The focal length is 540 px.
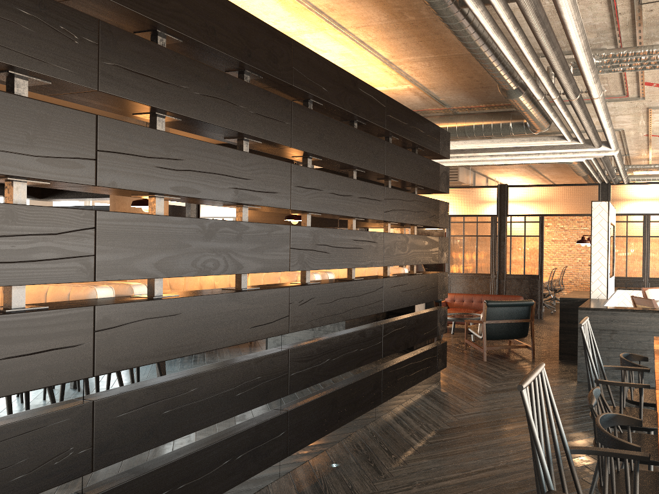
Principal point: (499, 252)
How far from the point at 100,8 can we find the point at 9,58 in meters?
0.55

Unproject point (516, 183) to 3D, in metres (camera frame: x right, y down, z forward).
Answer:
(0.42, -1.69, 13.15)

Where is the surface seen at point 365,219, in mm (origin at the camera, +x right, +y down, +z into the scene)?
(-1065, -266, 4271)

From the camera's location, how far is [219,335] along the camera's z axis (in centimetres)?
280

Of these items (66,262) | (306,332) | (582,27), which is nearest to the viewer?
(66,262)

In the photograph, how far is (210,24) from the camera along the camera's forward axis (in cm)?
271

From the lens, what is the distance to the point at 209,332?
107 inches

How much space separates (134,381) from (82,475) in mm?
411

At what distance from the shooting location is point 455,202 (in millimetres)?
10800

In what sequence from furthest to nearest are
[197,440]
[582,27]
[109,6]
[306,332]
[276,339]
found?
[306,332] > [276,339] > [582,27] > [197,440] > [109,6]

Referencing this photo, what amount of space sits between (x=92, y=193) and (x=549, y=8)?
6.63 metres

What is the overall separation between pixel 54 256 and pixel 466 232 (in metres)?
9.89

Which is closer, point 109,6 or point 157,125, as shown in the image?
point 109,6

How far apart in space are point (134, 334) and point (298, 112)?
1.66 meters

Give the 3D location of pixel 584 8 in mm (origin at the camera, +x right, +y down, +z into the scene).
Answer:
(571, -1664, 3644)

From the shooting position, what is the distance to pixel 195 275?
104 inches

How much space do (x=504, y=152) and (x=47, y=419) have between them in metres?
5.57

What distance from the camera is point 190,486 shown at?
2.63 m

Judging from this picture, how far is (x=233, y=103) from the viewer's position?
113 inches

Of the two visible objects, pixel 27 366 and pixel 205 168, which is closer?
pixel 27 366

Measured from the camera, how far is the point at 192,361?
2.70 meters

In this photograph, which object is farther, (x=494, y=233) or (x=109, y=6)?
(x=494, y=233)

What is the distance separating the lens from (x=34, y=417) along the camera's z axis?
1.96 meters
